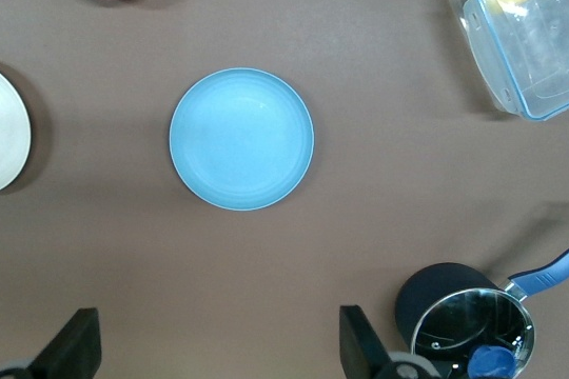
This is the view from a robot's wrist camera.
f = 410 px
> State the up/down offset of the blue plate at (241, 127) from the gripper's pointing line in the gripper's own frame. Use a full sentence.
For the arm to point straight at the blue plate, its up/down shift in the gripper's own frame is 6.2 centimetres up.
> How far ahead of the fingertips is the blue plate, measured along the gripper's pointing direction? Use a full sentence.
The axial distance from the jaws to the blue plate is 41.7 centimetres.
